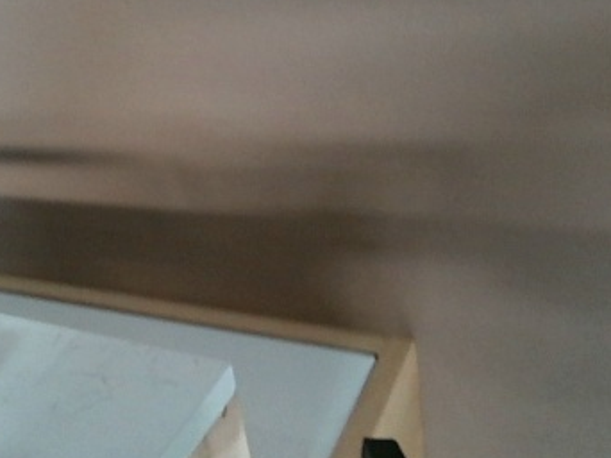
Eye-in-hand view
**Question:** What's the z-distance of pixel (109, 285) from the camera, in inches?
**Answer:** 13.8 inches

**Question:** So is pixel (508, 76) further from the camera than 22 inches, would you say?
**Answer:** No

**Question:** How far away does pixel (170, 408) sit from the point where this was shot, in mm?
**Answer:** 166 millimetres

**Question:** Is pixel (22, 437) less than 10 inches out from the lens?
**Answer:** Yes

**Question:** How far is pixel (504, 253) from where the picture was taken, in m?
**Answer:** 0.259 metres

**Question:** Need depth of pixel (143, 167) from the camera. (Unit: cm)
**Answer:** 30.1 centimetres

